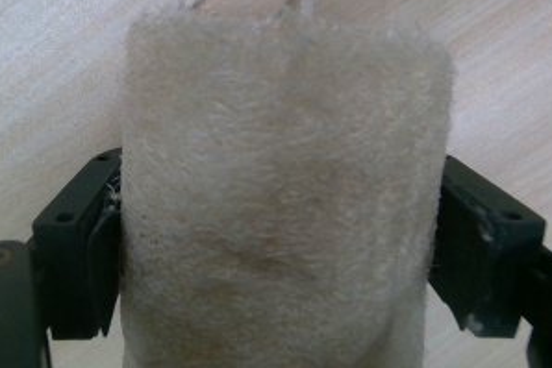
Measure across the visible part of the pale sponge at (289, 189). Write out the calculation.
Actual size ≈ 5.7 cm
Edges: (122, 187), (437, 192)
Size in pixels = √((437 - 122)² + (192 - 187)²) = 315 px
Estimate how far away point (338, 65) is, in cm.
6.1
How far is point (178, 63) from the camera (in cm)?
6.4
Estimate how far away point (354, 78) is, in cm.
6.1
